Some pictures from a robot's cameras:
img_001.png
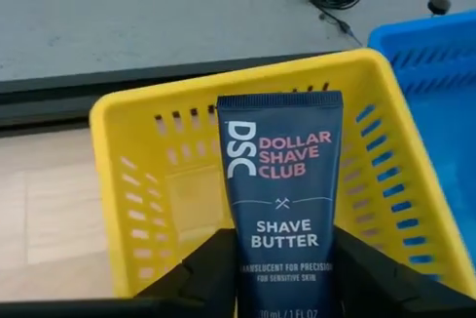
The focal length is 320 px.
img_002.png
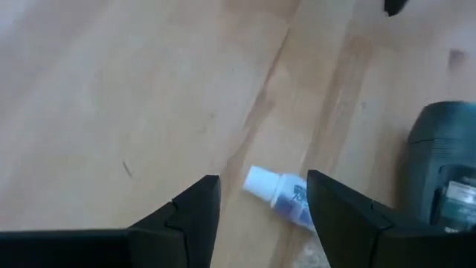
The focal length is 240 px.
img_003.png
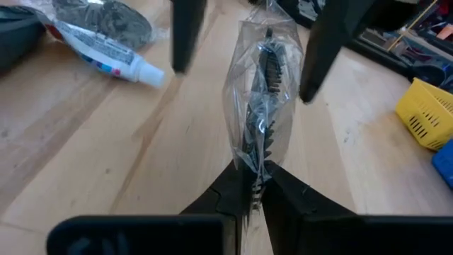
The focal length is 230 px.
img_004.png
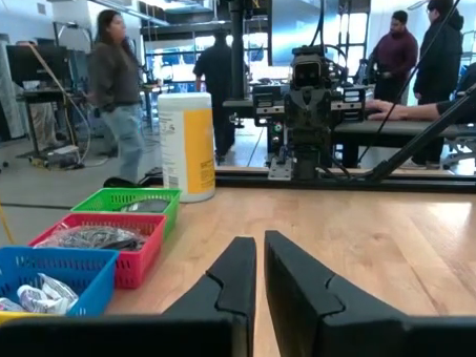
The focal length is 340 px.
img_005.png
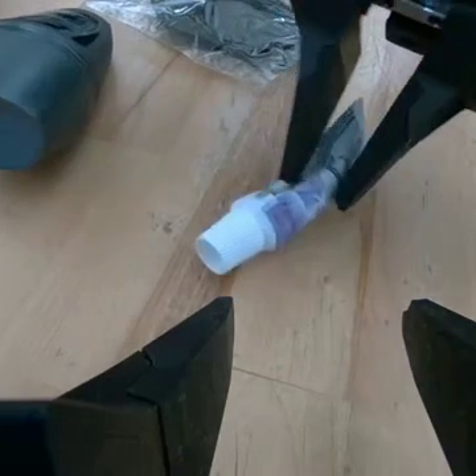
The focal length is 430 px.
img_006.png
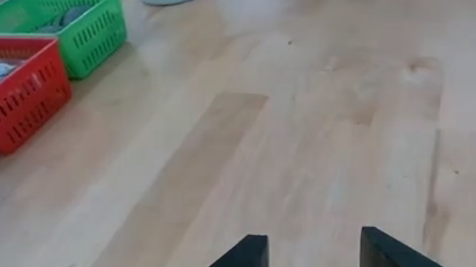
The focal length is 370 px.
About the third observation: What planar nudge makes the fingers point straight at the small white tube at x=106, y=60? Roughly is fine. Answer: Jog 109 mm left and 43 mm up.
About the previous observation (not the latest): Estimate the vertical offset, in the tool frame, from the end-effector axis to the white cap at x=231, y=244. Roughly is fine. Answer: 7 mm up relative to the gripper axis.
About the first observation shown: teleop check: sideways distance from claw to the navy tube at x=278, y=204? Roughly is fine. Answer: 2 mm left or so.
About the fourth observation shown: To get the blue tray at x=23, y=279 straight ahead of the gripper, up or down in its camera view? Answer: The gripper should go down.
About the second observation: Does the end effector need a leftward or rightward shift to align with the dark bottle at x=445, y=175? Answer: Looks like right.
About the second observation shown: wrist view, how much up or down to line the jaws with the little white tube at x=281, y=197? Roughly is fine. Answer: Estimate: 23 mm down.
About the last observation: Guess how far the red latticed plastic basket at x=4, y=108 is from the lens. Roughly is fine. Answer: Close to 304 mm.
